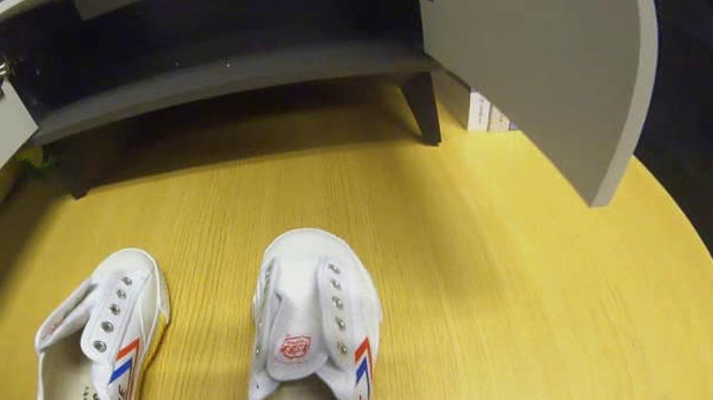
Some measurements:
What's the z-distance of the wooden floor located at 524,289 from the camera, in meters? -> 0.286 meters
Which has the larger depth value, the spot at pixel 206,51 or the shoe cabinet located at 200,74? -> The spot at pixel 206,51
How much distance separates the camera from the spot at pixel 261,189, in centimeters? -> 39.6 centimeters
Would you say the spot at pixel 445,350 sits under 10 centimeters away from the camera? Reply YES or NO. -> NO
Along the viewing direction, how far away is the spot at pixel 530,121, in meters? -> 0.216 meters
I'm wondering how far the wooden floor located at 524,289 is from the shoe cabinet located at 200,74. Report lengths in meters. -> 0.395 meters
